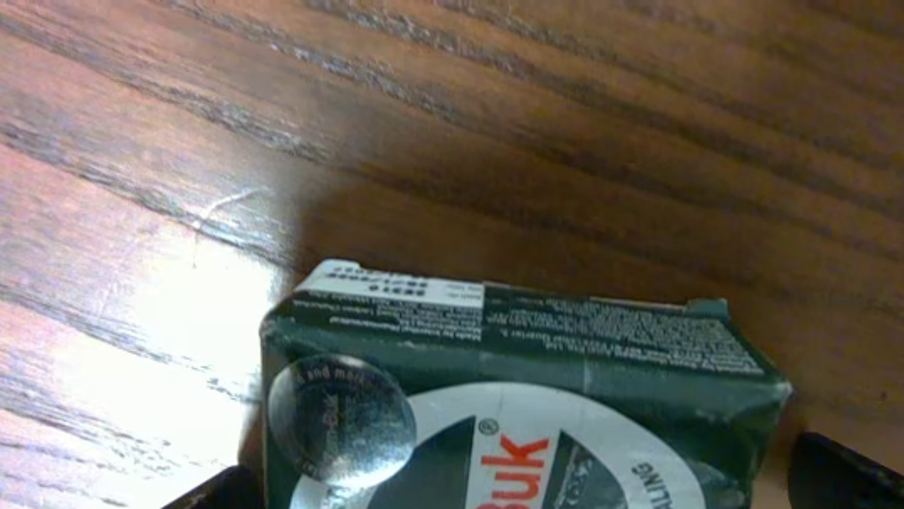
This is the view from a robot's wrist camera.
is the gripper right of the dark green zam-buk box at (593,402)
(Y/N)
N

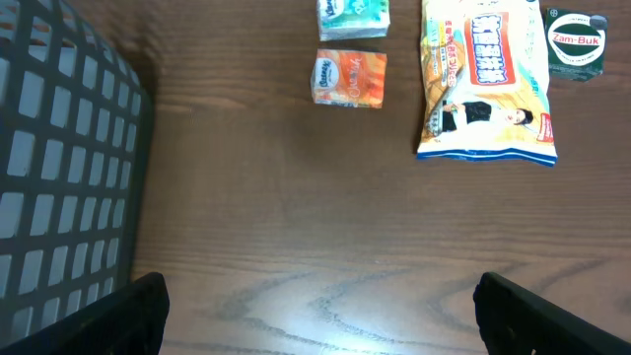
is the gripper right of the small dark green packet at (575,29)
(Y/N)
N

